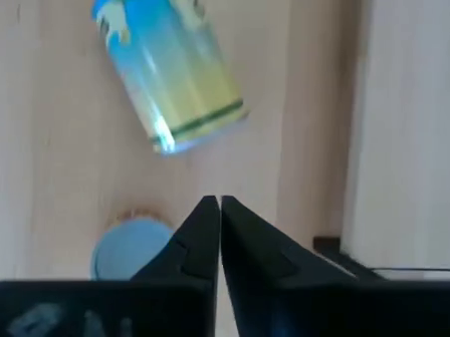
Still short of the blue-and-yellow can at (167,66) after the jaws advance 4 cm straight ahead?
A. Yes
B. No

A

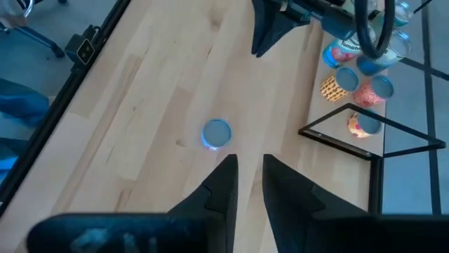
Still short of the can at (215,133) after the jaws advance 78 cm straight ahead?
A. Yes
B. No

B

